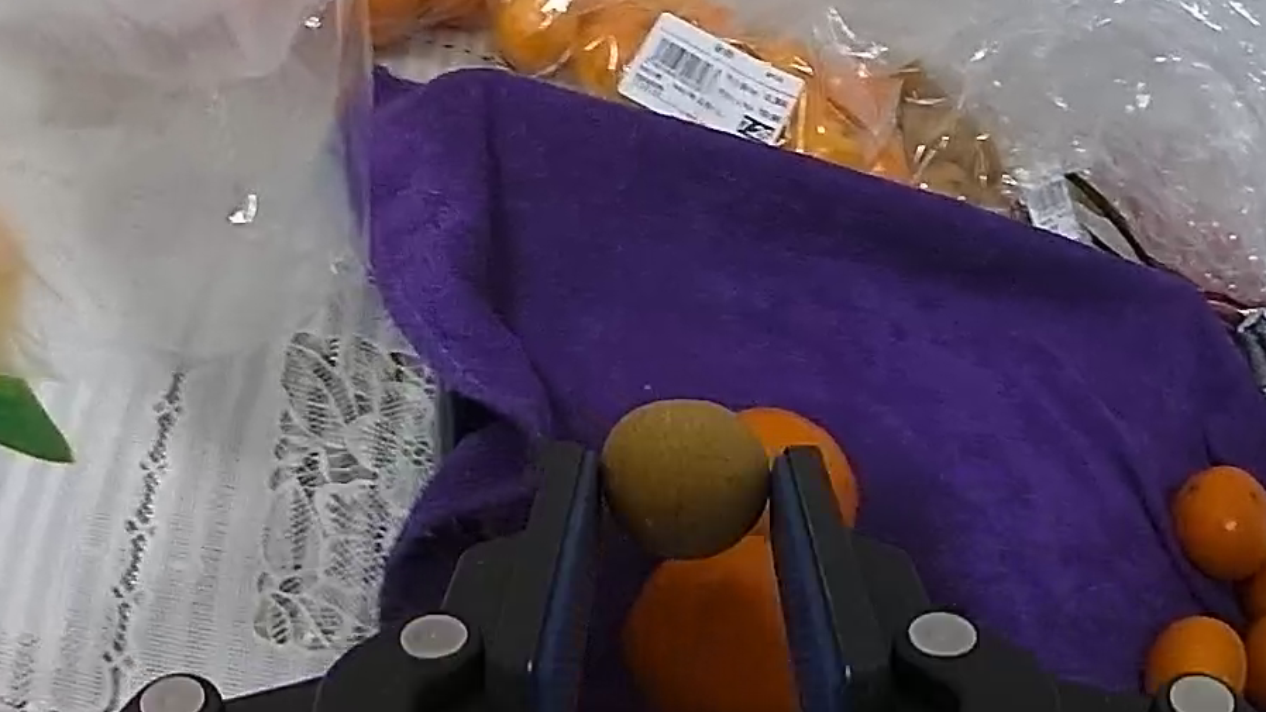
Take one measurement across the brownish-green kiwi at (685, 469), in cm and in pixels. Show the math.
Physical size ≈ 2.2 cm
Endpoints: (685, 401), (685, 560)
Size in the image = 560 - 401 = 159 px
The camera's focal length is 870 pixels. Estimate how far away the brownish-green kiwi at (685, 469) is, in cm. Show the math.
Distance = focal length × physical size / size in the image = 870 × 2.2 / 159 = 12.0 cm
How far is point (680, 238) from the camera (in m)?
0.248
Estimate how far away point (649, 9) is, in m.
0.308
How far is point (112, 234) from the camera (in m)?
0.174
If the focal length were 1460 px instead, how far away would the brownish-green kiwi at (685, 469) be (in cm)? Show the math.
Distance = focal length × physical size / size in the image = 1460 × 2.2 / 159 = 20.2 cm
